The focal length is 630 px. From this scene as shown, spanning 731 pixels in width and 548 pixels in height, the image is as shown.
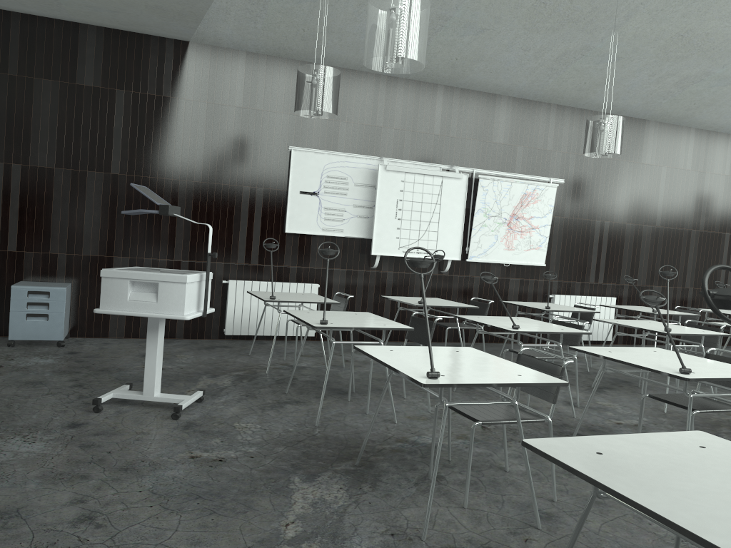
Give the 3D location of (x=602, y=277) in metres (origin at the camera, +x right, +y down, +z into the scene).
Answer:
(3.36, 0.06, 8.96)

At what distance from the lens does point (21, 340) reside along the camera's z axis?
632 centimetres

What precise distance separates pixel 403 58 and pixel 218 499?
253 centimetres

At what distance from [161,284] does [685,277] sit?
822 centimetres

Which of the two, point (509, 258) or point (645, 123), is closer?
point (509, 258)

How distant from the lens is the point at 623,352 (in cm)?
380

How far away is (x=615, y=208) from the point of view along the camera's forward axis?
895 cm

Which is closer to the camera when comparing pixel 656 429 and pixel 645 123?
pixel 656 429

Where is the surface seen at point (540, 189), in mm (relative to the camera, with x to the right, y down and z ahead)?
(2292, -1111, 8314)

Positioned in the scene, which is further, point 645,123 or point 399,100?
point 645,123

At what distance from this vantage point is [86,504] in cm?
272

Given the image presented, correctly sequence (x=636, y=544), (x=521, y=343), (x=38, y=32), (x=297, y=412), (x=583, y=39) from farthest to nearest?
(x=583, y=39), (x=38, y=32), (x=521, y=343), (x=297, y=412), (x=636, y=544)

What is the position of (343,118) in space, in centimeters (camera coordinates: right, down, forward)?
(-26, -185, 753)

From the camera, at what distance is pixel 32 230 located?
6450mm

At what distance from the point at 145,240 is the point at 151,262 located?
0.25 m

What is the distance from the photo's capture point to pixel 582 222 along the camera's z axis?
28.8ft

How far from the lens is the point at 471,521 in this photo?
2.83 metres

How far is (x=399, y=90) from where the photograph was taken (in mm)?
7755

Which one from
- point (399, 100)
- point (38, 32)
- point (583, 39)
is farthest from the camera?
point (399, 100)

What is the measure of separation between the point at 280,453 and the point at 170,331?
3.87 metres

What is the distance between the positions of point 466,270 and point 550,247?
131 cm

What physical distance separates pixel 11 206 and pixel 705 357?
6296 mm

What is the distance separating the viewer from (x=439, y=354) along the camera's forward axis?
10.6 feet
